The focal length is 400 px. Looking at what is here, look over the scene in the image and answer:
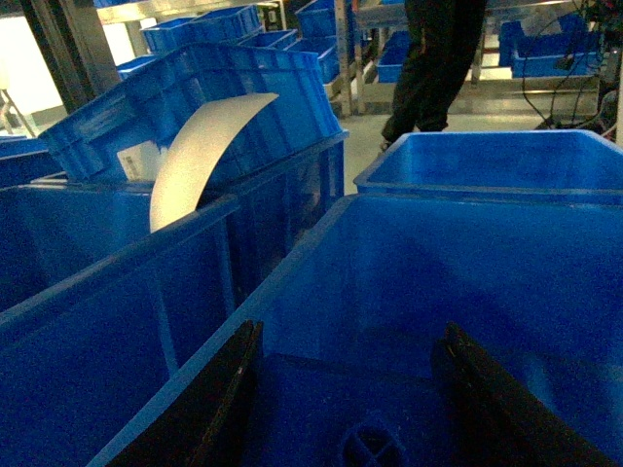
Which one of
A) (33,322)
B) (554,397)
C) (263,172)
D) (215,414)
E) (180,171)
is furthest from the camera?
(263,172)

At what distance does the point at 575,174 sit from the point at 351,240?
1.636 feet

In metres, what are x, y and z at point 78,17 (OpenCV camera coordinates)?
(-0.440, -0.416, 0.718)

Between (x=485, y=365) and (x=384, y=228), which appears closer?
(x=485, y=365)

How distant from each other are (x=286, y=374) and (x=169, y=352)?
305mm

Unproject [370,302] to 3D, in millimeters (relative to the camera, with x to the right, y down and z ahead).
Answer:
(60, 69, 455)

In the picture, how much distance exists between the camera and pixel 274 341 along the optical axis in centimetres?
24.7

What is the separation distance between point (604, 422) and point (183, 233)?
0.400 meters

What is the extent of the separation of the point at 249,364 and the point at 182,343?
1.062 feet

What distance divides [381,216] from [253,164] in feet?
0.667

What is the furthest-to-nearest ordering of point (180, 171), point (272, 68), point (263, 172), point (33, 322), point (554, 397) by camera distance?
point (272, 68)
point (263, 172)
point (180, 171)
point (554, 397)
point (33, 322)

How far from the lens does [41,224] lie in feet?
1.847

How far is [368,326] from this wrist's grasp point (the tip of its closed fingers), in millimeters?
372

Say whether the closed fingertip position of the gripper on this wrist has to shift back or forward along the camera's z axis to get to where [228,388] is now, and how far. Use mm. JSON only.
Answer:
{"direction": "back", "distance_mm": 28}

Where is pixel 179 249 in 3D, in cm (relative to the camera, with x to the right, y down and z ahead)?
(-12.5, 0.6, 35.3)

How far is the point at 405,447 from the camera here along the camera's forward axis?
7.3 cm

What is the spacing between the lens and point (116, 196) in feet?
1.629

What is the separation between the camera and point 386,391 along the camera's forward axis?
0.083m

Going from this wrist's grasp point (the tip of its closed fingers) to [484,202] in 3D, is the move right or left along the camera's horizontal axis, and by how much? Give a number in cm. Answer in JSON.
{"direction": "right", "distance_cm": 15.2}

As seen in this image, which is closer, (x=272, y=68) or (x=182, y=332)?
(x=182, y=332)

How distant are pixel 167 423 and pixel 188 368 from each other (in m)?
0.115

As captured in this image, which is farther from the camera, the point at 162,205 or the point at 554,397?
the point at 162,205

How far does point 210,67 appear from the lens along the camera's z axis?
1.585 ft

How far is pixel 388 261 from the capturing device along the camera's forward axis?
17.05 inches

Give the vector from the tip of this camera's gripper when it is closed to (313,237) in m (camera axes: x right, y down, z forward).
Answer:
(-0.012, -0.026, 0.218)

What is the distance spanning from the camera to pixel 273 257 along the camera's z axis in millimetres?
581

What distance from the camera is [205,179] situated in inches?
15.54
